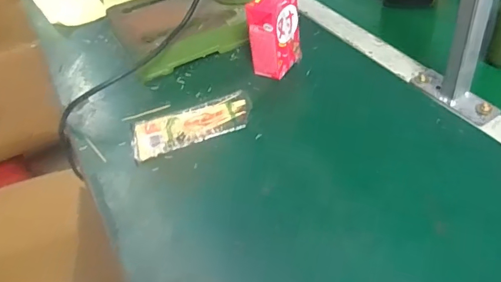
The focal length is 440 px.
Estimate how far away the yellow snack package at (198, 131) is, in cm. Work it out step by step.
Endpoints: (132, 145), (250, 106)
Physical span ≈ 15.1 cm
Span in the image = √((250 − 132)² + (145 − 106)²) = 124 px
Depth = focal length × physical span ÷ span in the image = 440 × 15.1 ÷ 124 = 53.6 cm
